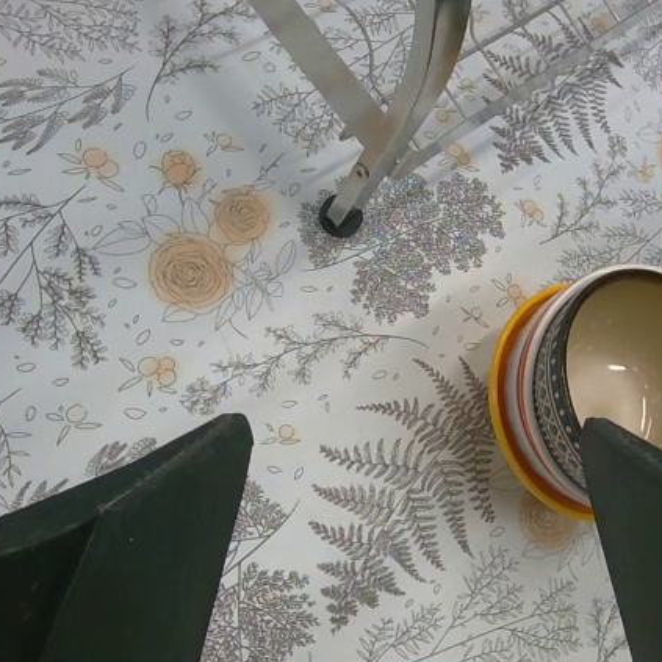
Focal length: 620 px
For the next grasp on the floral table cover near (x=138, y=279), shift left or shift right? left
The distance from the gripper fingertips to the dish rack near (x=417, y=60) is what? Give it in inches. 5.4
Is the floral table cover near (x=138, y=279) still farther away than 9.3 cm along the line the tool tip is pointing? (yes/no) yes
